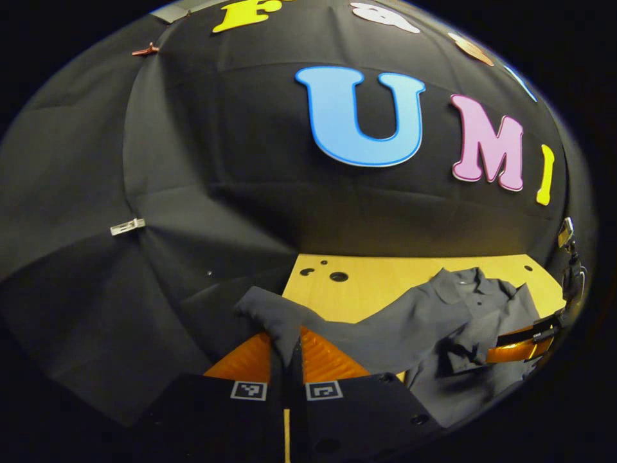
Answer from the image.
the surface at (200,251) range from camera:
531 mm.
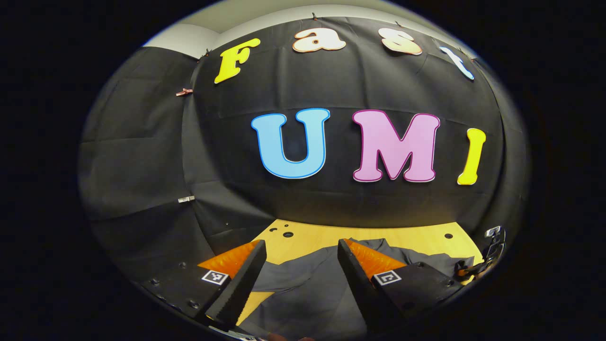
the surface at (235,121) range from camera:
630 mm.
